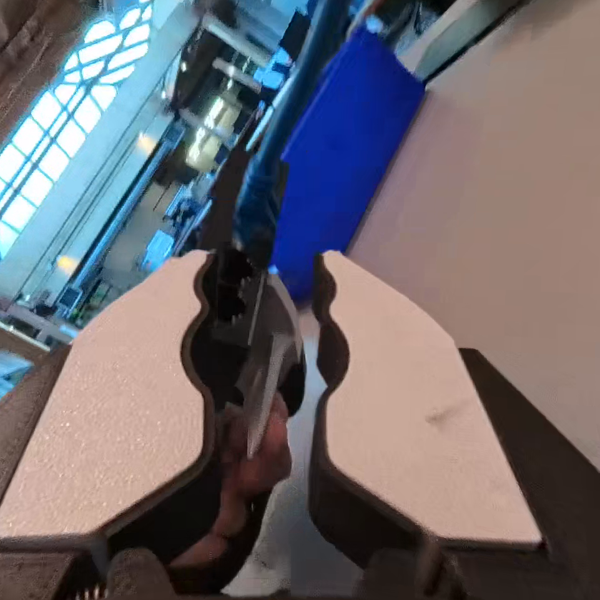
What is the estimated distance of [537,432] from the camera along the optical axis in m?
0.081

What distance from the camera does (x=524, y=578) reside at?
6.2 cm

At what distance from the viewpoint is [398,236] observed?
40.9cm

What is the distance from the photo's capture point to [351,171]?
0.514 metres

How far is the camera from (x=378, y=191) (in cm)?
52.4

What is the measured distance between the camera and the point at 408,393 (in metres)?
0.086

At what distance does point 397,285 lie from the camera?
1.190ft

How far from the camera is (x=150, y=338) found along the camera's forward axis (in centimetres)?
9.4
